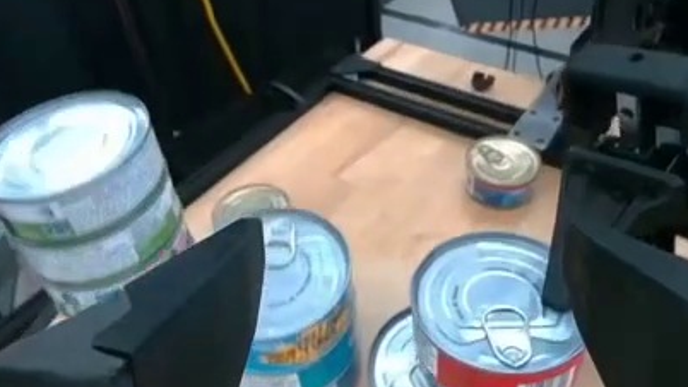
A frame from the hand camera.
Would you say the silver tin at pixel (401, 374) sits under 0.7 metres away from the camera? yes
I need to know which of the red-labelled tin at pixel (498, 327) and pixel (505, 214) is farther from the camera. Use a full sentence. When the red-labelled tin at pixel (498, 327) and pixel (505, 214) are compared by camera distance, the farther is pixel (505, 214).
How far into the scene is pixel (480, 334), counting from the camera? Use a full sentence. From the viewpoint of this photo, pixel (480, 334) is 0.257 metres away.
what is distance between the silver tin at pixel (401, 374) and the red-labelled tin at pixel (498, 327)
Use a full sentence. The Euclidean distance from the silver tin at pixel (401, 374) to the red-labelled tin at pixel (498, 327) measures 0.076 metres.
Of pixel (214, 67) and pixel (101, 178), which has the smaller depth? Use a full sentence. Looking at pixel (214, 67) and pixel (101, 178), what sits nearer the lens is pixel (101, 178).
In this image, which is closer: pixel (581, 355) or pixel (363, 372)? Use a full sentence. Checking pixel (581, 355) against pixel (363, 372), the one with less depth is pixel (581, 355).
